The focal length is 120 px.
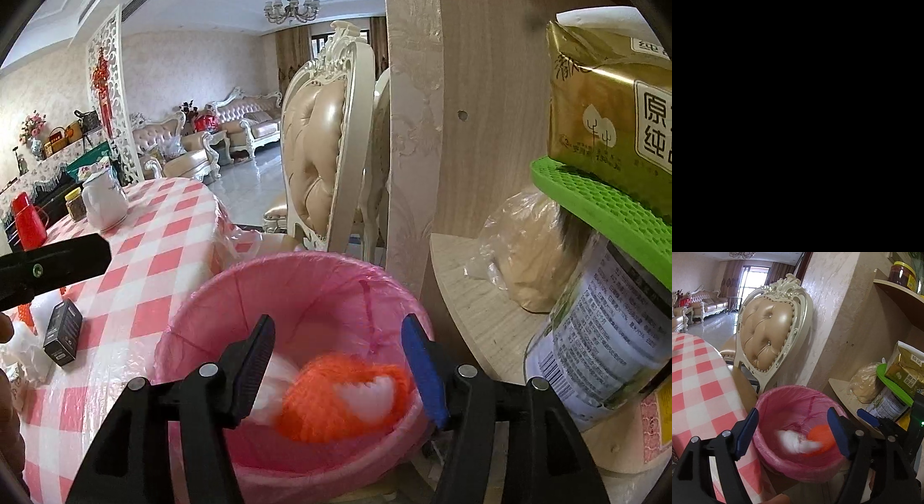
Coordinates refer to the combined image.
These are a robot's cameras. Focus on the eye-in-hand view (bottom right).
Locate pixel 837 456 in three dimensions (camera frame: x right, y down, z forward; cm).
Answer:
(8.8, 17.1, 21.0)

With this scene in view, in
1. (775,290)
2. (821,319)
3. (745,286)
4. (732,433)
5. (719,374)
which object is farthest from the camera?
(745,286)

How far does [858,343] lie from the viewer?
1.088 feet

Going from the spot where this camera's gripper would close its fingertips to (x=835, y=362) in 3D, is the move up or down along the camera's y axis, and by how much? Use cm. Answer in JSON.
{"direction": "up", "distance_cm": 8.9}

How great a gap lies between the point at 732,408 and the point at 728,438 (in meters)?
0.197

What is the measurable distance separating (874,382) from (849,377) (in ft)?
0.365

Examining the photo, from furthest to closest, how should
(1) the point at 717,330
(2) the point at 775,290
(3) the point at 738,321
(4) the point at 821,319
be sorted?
(1) the point at 717,330 > (3) the point at 738,321 > (2) the point at 775,290 > (4) the point at 821,319

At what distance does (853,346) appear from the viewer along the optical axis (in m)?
0.336

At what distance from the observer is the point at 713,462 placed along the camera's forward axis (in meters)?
0.129

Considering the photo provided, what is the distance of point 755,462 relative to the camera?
16.4 cm

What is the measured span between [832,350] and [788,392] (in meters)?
0.192

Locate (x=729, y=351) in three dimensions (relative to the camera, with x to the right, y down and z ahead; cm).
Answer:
(-61.2, -24.4, 93.6)

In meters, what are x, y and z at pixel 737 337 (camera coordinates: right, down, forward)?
(-0.396, -0.274, 0.687)

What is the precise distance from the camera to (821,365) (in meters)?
0.403

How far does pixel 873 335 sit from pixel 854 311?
0.099 m

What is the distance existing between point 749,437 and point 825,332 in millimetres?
361

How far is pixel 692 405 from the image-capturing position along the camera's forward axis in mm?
190

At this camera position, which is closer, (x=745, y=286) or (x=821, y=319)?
(x=821, y=319)

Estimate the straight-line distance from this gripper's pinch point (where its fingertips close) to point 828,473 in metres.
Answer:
0.153

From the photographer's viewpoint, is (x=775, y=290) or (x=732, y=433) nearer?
(x=732, y=433)

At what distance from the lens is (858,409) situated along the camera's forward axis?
0.747 ft

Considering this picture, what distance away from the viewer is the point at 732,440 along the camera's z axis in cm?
6.7

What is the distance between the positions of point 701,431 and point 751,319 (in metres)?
0.557

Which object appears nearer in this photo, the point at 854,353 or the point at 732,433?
the point at 732,433

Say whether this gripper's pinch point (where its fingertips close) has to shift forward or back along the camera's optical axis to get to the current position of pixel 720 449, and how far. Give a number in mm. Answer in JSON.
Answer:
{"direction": "back", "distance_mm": 77}

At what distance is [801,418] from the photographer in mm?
410

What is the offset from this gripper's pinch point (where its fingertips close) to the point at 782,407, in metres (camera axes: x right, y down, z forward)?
(-0.042, 0.056, 0.234)
